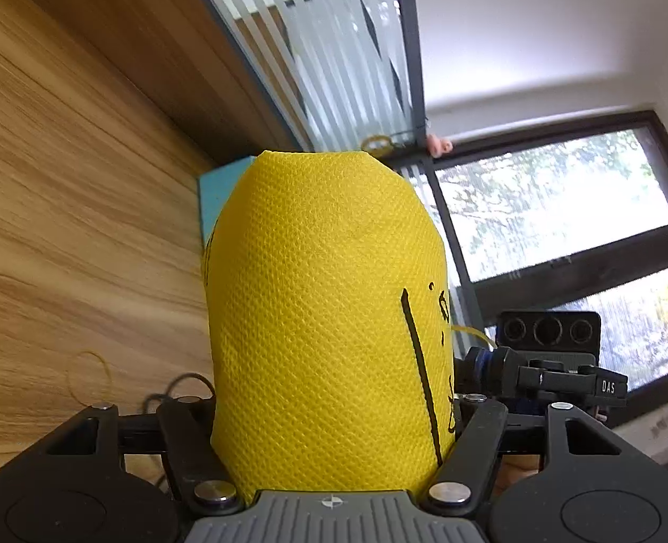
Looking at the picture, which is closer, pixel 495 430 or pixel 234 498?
pixel 234 498

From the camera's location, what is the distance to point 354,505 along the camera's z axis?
5.9cm

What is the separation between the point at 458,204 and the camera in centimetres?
172.1

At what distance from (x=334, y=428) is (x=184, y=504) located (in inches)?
1.35

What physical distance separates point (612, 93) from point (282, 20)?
185.0 cm

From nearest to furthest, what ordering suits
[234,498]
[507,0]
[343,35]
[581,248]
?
[234,498] → [343,35] → [507,0] → [581,248]

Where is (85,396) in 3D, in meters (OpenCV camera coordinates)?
(-0.208, 0.103, 0.275)

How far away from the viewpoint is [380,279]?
0.092 metres

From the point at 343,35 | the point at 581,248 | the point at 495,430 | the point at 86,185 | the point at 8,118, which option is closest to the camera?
the point at 495,430

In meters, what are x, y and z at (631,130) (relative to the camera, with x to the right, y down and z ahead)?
(1.500, -0.726, 1.499)

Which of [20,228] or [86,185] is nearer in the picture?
[20,228]

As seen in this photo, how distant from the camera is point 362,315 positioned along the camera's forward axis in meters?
0.088

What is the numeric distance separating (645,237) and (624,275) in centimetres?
23.1

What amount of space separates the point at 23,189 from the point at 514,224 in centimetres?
172.6

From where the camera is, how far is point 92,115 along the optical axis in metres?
0.362

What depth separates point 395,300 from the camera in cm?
9.1

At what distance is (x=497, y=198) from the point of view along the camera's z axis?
1.664m

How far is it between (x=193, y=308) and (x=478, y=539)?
479mm

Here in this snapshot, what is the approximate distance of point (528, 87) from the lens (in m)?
1.550

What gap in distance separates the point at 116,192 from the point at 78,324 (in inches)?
6.52

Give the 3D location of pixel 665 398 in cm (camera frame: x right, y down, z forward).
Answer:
(144.7, 53.9, 121.4)

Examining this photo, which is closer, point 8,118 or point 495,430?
point 495,430

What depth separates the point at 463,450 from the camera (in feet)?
0.248
